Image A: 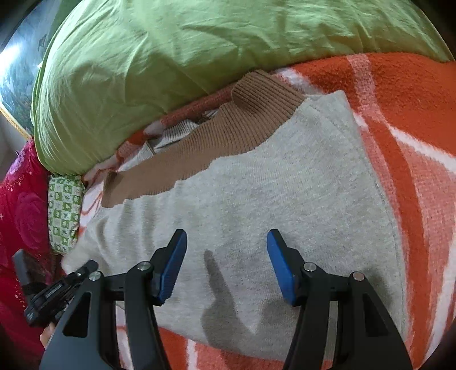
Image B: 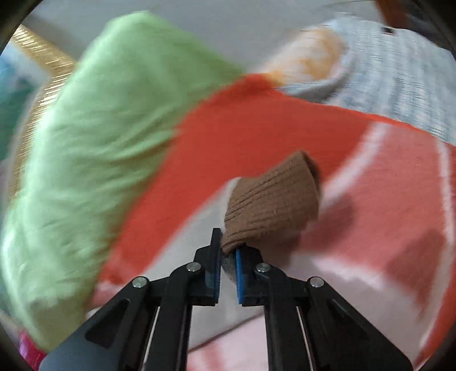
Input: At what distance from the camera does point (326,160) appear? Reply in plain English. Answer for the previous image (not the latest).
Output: Point (326,160) appears at a camera distance of 10.8 centimeters.
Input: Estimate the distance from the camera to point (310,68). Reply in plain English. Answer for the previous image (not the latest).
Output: The camera depth at point (310,68) is 12.9 centimeters.
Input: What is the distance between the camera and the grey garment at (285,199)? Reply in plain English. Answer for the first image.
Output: The range from the camera to the grey garment at (285,199) is 11.7 centimeters.
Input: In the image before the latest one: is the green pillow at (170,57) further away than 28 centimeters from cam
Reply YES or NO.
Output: NO
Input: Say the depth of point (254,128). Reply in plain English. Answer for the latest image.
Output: The camera depth at point (254,128) is 21.1 centimeters.
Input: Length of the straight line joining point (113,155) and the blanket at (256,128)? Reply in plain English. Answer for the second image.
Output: The actual distance between point (113,155) and the blanket at (256,128) is close to 22.7 centimeters.
